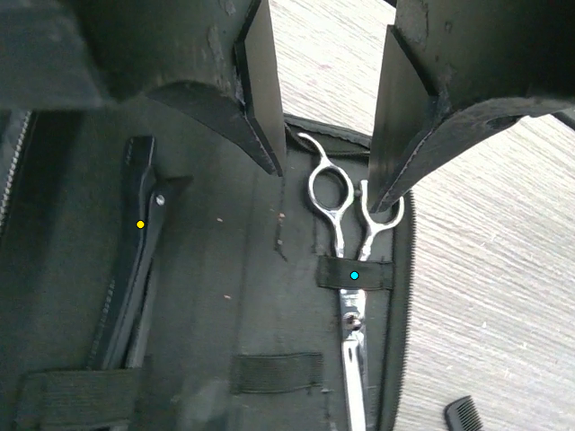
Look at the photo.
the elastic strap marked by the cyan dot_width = 1.5cm.
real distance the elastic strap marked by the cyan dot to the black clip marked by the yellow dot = 10.1cm.
